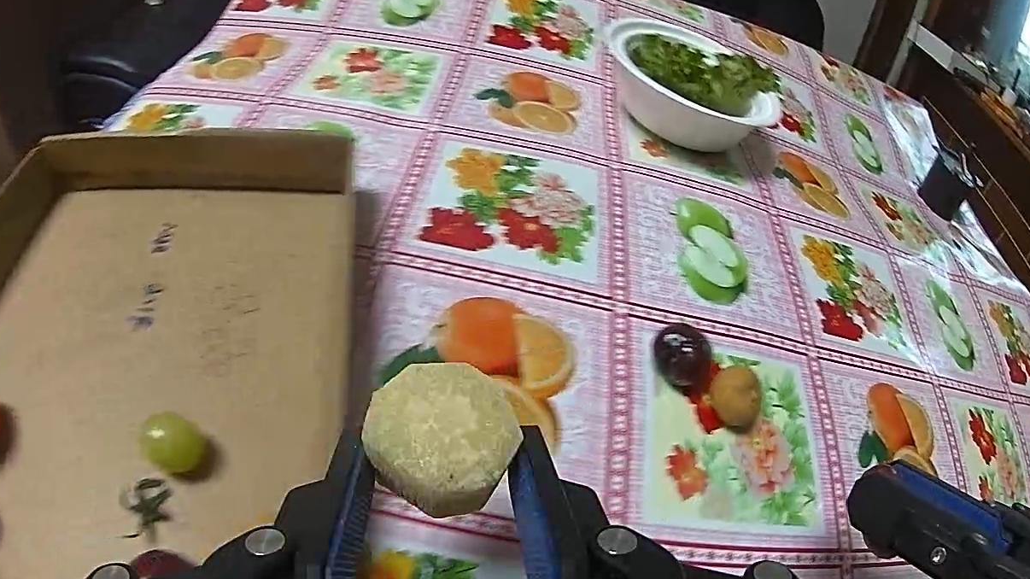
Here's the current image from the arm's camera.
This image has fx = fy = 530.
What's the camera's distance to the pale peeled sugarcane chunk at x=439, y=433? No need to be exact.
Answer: 10cm
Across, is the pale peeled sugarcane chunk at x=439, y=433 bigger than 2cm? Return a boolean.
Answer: true
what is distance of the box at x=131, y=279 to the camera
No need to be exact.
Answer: 23cm
